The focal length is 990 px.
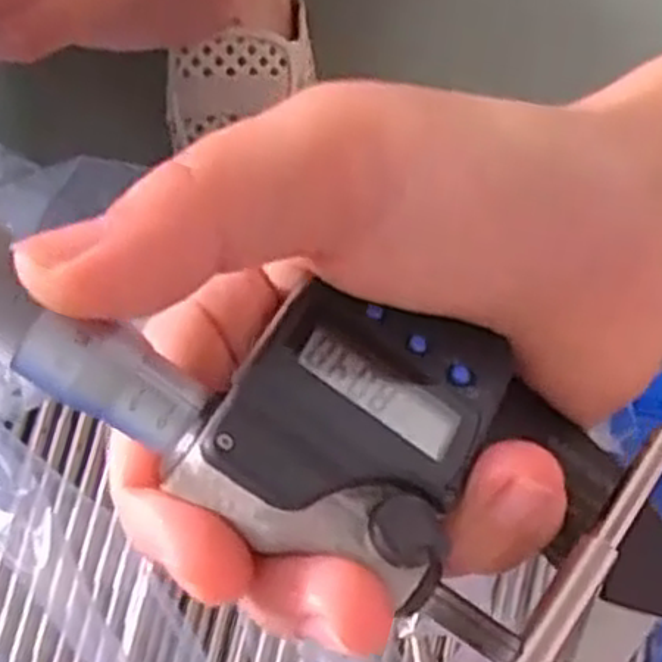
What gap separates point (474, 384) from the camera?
0.575 feet

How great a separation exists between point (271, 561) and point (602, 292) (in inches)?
2.84

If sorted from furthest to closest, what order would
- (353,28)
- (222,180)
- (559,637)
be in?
(353,28)
(559,637)
(222,180)

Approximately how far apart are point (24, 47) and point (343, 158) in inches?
3.84

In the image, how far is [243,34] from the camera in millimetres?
604

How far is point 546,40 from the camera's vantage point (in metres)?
0.79

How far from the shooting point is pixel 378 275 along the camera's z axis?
0.533 feet

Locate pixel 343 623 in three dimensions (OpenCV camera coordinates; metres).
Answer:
(0.002, 0.045, 0.148)

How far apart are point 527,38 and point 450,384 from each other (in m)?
0.67

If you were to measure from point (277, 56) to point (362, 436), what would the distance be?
495 millimetres

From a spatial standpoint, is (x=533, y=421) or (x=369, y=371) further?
(x=533, y=421)

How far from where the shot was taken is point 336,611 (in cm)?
14.9

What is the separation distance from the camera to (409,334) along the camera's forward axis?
17.3 centimetres

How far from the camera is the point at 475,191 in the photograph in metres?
0.16

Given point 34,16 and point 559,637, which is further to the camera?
point 34,16

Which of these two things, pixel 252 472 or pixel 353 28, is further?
pixel 353 28

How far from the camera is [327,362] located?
6.53 inches

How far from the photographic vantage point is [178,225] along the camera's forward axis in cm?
14.5

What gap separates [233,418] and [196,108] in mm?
483

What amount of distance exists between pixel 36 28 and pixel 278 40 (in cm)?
41.9

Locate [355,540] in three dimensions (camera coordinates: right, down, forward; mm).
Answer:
(4, 34, 158)

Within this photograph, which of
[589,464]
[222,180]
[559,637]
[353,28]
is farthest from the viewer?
[353,28]

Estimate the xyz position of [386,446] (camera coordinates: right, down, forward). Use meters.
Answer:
(0.009, 0.019, 0.160)
